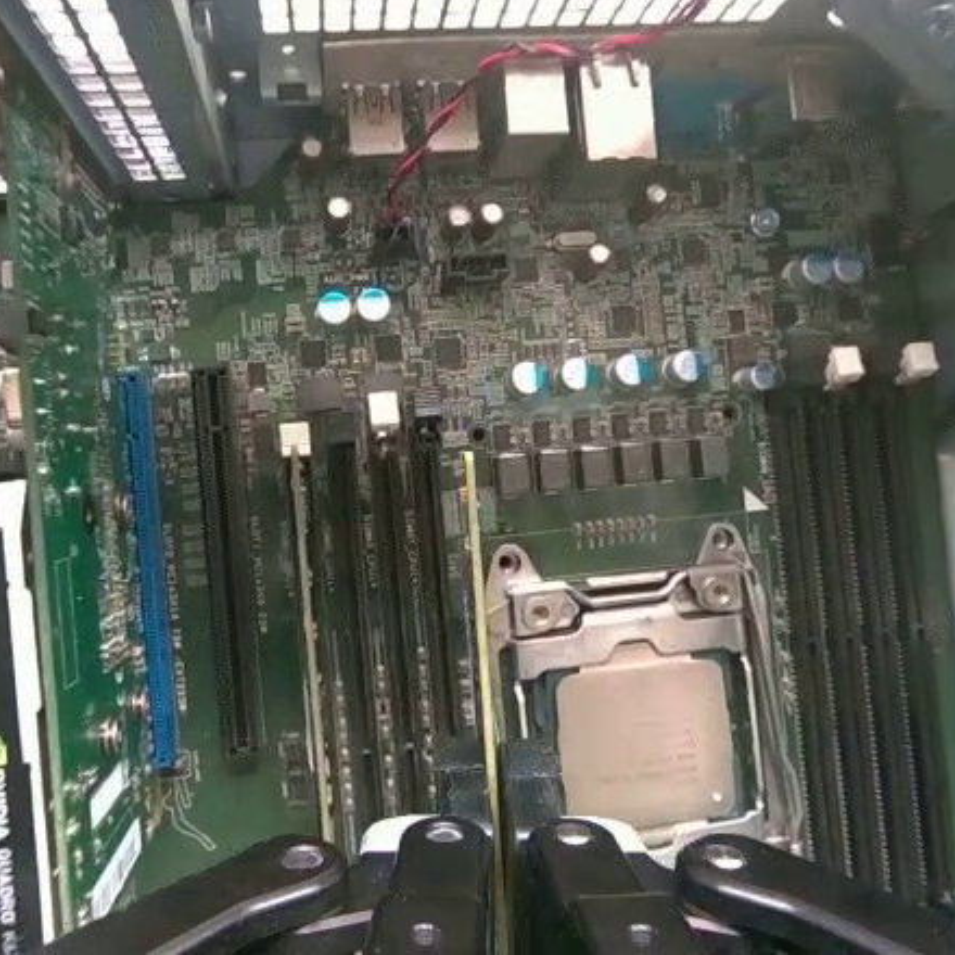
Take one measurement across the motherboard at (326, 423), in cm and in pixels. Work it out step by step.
True span ≈ 16.9 cm
Endpoints: (312, 140), (348, 848)
Span in pixels = √((348 - 312)² + (848 - 140)²) = 709 px
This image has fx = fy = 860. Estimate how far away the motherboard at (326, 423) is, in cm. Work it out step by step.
Depth = focal length × true span / span in pixels = 860 × 16.9 / 709 = 20.5 cm
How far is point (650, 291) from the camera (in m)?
0.22
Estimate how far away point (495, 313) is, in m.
0.22
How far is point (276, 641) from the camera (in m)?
0.21
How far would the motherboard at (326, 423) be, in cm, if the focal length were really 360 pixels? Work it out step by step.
Depth = focal length × true span / span in pixels = 360 × 16.9 / 709 = 8.6 cm
